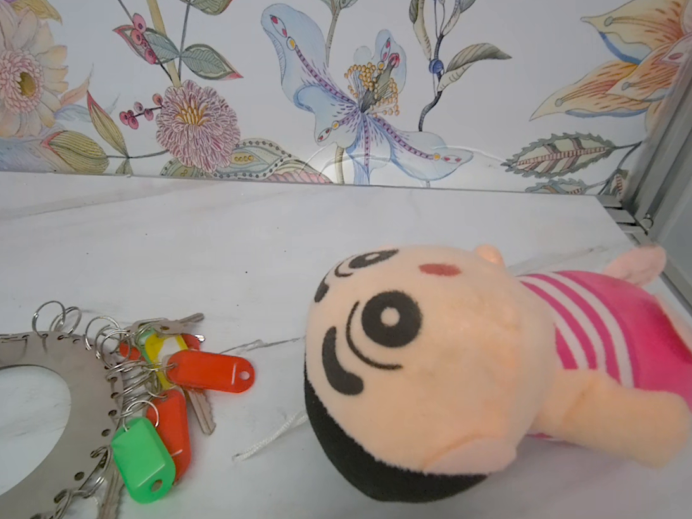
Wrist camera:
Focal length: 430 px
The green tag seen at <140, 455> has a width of 2.4 cm.
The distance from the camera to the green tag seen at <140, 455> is 20.4 cm.
